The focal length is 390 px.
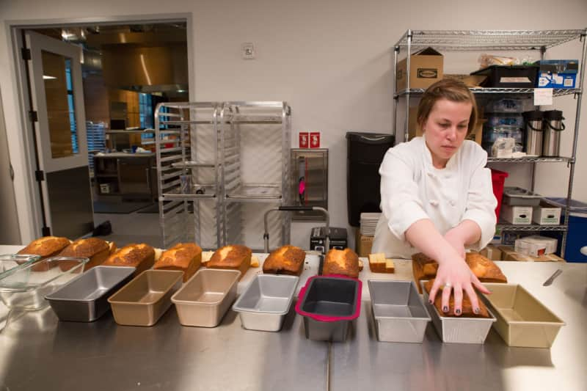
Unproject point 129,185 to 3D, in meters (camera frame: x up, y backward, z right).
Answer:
(0.16, -6.06, -2.57)

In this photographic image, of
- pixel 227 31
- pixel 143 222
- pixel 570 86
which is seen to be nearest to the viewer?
pixel 570 86

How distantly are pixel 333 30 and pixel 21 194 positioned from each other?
3.30 metres

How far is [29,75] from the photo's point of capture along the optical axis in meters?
3.69

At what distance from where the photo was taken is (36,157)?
379 cm

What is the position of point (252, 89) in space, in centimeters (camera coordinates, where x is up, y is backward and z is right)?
(94, -343, -36)

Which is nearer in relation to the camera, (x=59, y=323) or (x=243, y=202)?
(x=59, y=323)

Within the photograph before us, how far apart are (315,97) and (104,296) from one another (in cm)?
267

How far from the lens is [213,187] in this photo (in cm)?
359

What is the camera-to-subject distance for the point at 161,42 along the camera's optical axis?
16.7 feet

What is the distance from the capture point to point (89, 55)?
22.5 ft

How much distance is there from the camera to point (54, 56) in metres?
4.01

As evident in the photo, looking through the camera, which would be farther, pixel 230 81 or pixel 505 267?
pixel 230 81

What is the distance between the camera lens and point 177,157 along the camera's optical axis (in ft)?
11.5

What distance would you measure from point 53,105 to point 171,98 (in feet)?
13.5

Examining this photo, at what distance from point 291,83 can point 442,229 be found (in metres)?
2.17

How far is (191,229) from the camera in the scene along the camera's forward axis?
4414 mm

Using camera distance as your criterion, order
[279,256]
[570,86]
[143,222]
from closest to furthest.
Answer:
1. [279,256]
2. [570,86]
3. [143,222]

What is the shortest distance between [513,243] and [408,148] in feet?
7.43

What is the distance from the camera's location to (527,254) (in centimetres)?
298

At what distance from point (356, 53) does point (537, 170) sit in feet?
6.09

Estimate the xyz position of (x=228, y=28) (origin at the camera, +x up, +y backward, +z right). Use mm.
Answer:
(1461, -3373, -567)

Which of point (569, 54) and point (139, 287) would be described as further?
point (569, 54)
